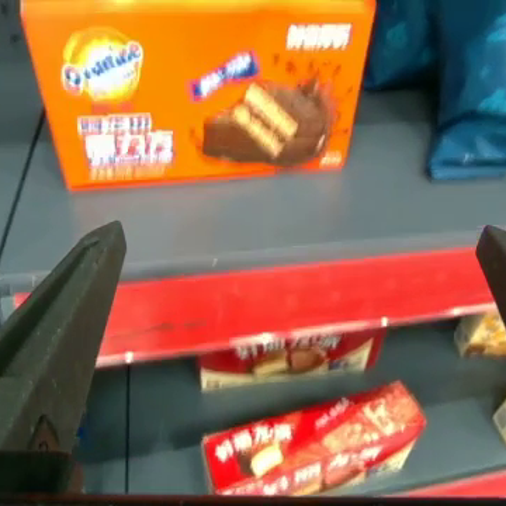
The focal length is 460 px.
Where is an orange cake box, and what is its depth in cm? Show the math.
Location: (197, 90)
Endpoints: (42, 94), (357, 94)
Span in pixels = 357 - 42 = 315 px
Real span ≈ 17.9 cm
Depth = focal length × real span / span in pixels = 460 × 17.9 / 315 = 26.1 cm
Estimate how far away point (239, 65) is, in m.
0.252
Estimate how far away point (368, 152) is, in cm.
33.5
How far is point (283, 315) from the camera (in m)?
0.252
